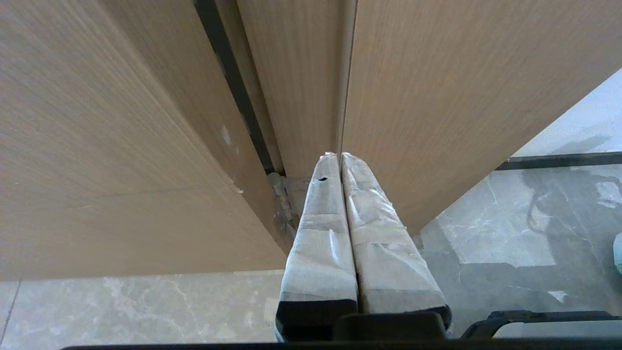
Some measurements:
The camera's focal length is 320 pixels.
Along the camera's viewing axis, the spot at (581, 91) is 223 millimeters out.
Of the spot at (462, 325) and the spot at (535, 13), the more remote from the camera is the spot at (462, 325).
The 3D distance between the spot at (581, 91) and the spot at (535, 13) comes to 103 millimeters.
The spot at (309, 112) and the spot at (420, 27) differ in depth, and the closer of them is the spot at (420, 27).
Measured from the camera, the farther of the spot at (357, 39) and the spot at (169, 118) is the spot at (357, 39).
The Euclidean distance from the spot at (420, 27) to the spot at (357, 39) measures 33 millimeters.
